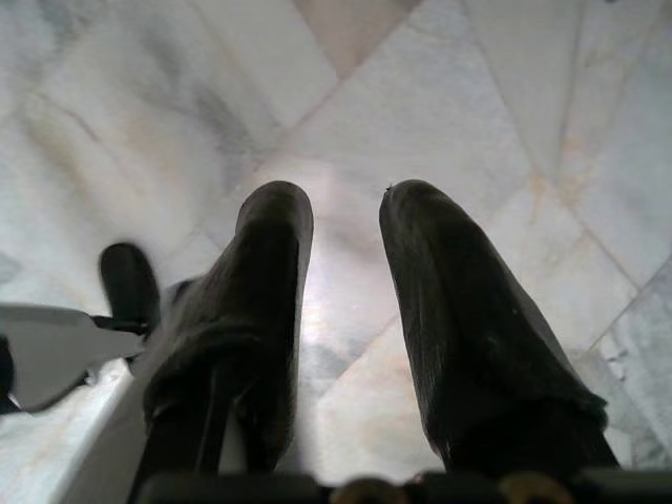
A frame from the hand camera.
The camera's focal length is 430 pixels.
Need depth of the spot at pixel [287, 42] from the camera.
652 millimeters

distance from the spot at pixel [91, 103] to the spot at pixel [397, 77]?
458 millimeters

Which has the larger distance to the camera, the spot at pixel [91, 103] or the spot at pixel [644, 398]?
the spot at pixel [644, 398]

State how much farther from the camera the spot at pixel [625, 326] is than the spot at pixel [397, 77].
108 millimeters

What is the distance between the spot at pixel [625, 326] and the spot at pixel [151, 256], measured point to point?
846 millimeters

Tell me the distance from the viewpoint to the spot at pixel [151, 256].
620 millimeters

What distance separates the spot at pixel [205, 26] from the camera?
626 millimeters

